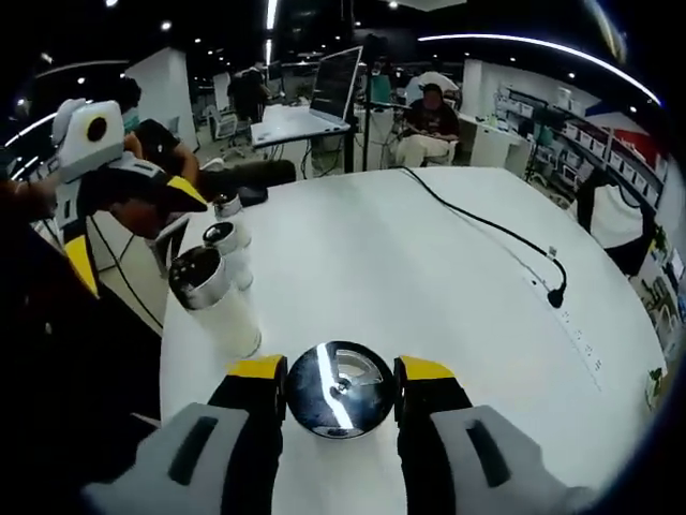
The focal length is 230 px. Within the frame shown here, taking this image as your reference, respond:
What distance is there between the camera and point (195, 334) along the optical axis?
23.4 cm

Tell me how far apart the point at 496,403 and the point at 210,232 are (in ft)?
1.288

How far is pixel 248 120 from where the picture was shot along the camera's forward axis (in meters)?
2.829

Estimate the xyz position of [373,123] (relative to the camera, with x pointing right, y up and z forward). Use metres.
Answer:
(0.300, 1.183, 1.743)

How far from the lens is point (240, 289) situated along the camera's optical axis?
0.947 feet

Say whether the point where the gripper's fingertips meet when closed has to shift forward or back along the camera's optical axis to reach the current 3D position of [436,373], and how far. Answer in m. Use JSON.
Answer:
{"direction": "back", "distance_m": 0.046}

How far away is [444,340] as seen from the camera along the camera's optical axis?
0.234 meters

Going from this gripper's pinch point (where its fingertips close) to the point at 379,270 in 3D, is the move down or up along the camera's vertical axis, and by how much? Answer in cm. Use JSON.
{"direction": "up", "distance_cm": 3.6}

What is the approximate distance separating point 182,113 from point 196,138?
35.29 inches

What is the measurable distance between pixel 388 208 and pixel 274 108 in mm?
2844

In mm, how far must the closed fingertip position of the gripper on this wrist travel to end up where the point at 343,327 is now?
127

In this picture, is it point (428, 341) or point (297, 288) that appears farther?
point (297, 288)

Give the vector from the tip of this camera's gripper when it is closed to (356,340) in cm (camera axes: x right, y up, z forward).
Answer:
(0.7, -3.8, 11.2)

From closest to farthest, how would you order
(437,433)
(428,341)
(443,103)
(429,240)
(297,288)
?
(437,433), (428,341), (297,288), (429,240), (443,103)

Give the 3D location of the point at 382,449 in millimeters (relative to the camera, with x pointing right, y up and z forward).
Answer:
(39, -177, 149)

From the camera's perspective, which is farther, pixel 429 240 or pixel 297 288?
pixel 429 240

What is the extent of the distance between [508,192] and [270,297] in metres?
0.750

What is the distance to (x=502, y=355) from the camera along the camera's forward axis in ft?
0.681

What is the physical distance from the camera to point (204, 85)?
331.7cm

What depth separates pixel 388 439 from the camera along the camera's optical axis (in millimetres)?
157

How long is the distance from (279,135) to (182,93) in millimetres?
4603

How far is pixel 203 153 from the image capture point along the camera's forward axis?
344.0 cm

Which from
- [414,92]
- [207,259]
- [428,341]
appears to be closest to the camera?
[207,259]

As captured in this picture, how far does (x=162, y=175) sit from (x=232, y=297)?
13.9 centimetres

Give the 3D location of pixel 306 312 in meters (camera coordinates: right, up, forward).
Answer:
(-0.041, -0.068, 0.268)

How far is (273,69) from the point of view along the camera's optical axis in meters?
2.903

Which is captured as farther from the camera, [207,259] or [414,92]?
[414,92]
